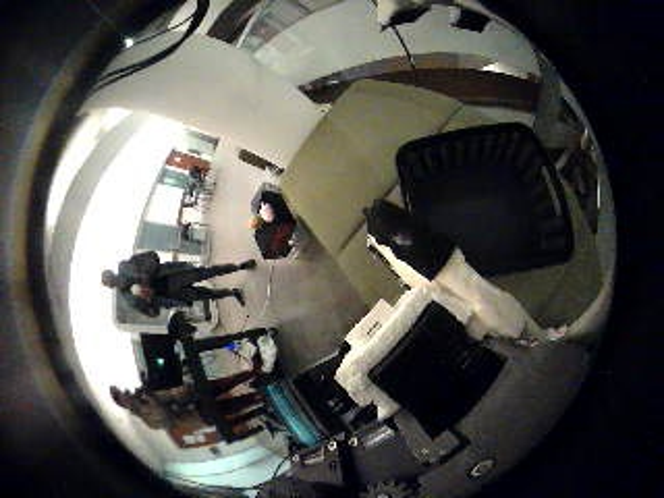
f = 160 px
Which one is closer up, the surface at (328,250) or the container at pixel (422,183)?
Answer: The container at pixel (422,183)
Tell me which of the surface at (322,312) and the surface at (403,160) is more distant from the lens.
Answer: The surface at (322,312)
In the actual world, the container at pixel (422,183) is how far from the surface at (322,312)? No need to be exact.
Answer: About 104 cm
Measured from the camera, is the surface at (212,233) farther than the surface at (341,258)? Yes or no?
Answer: Yes
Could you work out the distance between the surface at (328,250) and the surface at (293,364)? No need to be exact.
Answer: About 131 cm
